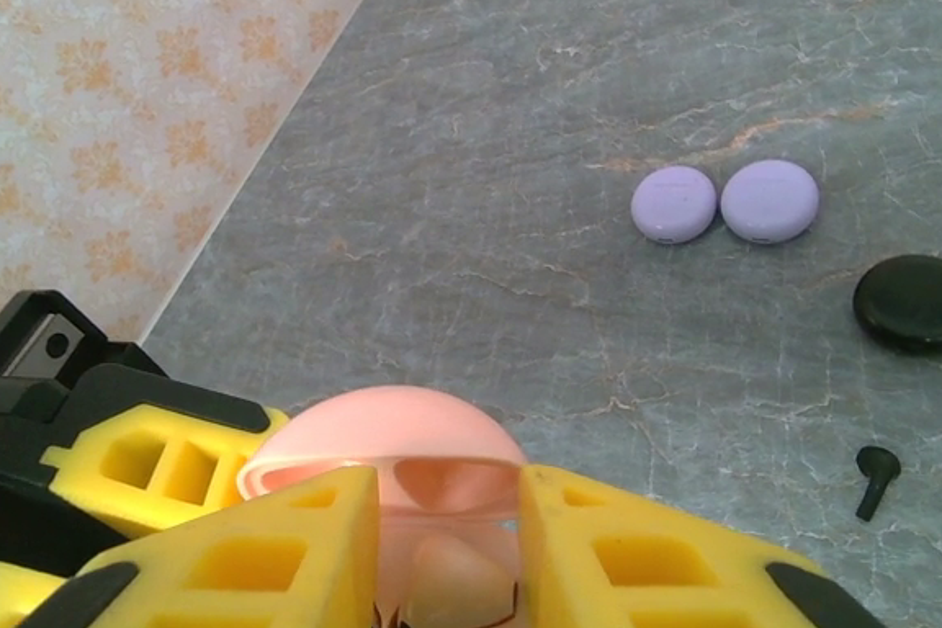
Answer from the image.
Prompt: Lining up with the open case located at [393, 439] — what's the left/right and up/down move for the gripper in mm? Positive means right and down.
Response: (-8, -6)

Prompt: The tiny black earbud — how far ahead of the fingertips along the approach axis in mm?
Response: 136

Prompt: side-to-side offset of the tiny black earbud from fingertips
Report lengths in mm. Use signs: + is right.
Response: 186

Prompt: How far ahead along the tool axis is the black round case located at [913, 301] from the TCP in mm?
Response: 183

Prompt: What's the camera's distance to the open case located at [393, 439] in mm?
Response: 95

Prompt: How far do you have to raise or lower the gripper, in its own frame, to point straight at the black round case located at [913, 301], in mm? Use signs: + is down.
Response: 75

